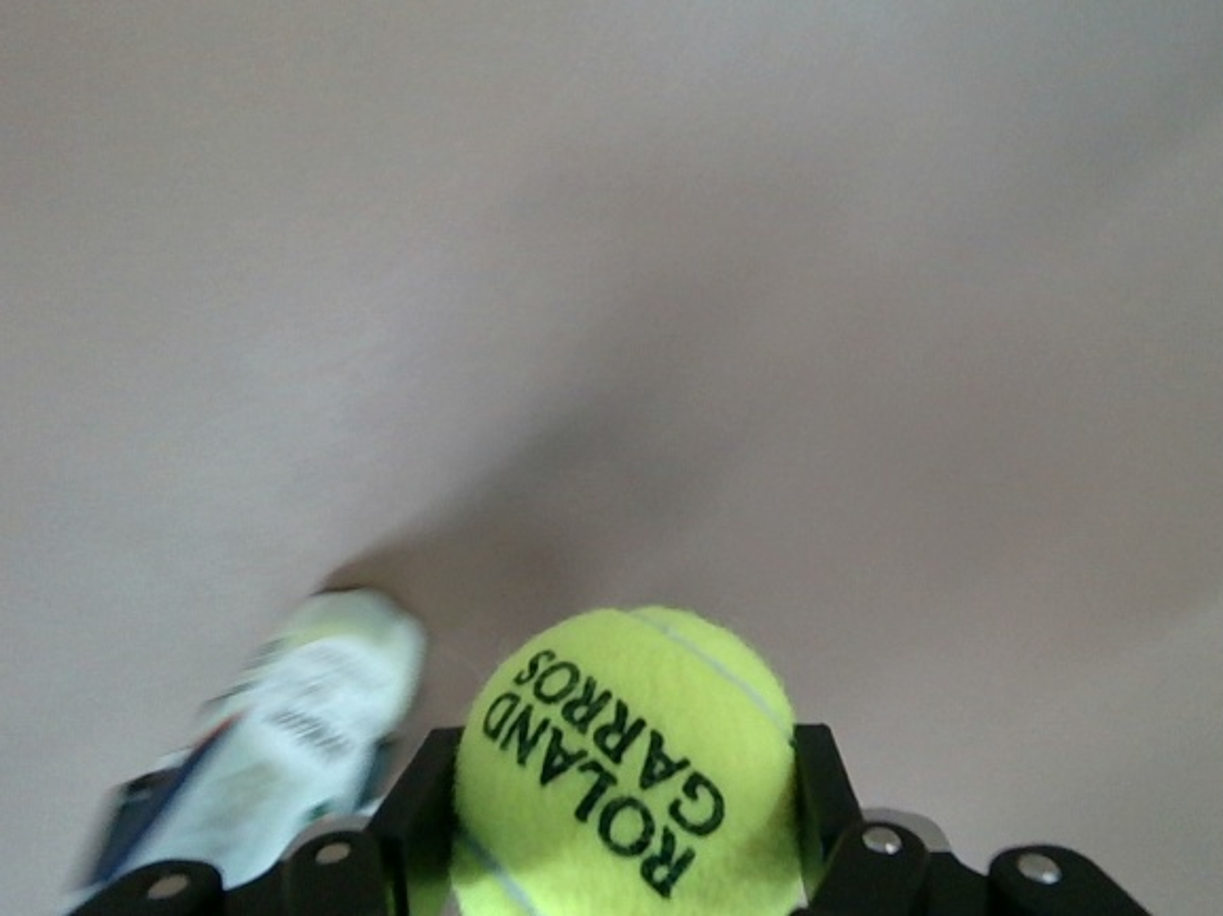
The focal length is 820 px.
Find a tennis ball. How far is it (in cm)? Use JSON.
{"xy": [624, 791], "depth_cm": 11.9}
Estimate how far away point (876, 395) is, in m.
0.37
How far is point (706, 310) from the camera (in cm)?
35.5
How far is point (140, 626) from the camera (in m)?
0.44
